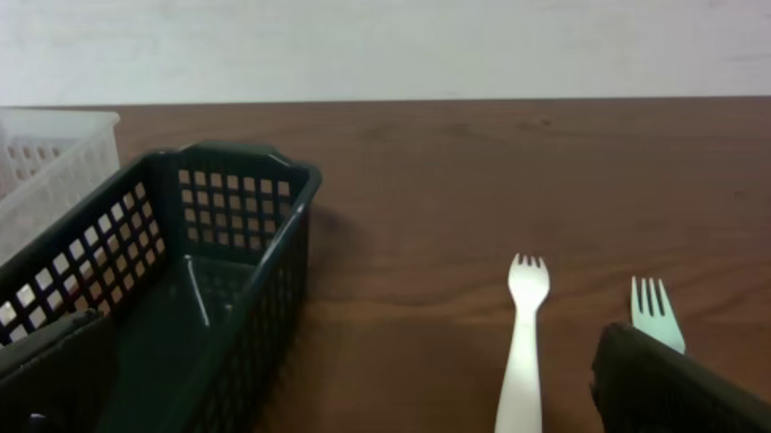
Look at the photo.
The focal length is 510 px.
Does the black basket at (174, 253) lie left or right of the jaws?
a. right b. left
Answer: b. left
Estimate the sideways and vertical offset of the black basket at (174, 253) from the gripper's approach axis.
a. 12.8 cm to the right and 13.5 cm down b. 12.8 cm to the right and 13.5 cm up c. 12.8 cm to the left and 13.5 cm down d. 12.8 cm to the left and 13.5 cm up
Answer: c. 12.8 cm to the left and 13.5 cm down
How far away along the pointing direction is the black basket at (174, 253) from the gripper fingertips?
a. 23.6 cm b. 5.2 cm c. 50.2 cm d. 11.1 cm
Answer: a. 23.6 cm
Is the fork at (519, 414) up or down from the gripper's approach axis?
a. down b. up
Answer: a. down
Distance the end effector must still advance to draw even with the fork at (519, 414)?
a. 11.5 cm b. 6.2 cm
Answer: a. 11.5 cm
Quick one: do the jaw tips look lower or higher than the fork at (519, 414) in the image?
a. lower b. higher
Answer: b. higher
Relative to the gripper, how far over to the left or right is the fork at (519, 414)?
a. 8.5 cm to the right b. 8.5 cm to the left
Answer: a. 8.5 cm to the right
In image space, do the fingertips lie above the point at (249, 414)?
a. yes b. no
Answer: a. yes
